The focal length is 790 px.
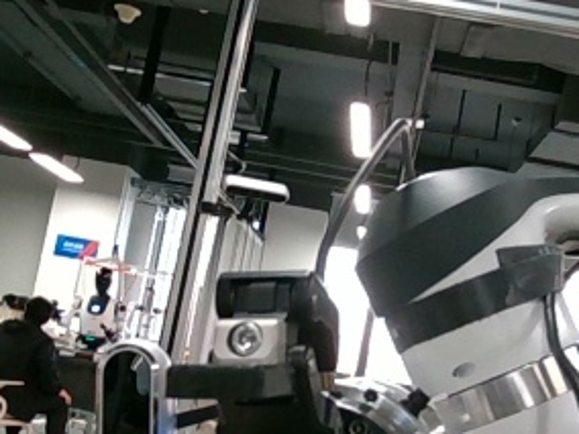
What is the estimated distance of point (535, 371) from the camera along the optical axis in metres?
0.36

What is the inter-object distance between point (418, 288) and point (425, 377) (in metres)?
0.04

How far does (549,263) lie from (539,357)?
48mm

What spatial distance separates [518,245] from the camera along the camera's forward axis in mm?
388

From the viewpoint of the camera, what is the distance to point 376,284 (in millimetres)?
402

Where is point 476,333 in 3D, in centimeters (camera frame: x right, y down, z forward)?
(9.0, 5.6, 37.2)

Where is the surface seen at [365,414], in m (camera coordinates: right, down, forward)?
(0.029, 0.076, 0.295)

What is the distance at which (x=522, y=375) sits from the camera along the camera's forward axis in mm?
359

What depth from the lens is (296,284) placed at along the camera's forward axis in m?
0.26

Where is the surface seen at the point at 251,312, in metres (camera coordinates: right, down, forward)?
(-0.012, 0.031, 0.253)

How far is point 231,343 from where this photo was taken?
240 mm

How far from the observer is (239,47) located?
153.3 centimetres

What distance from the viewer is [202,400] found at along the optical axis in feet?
0.80

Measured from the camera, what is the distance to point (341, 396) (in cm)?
30.4
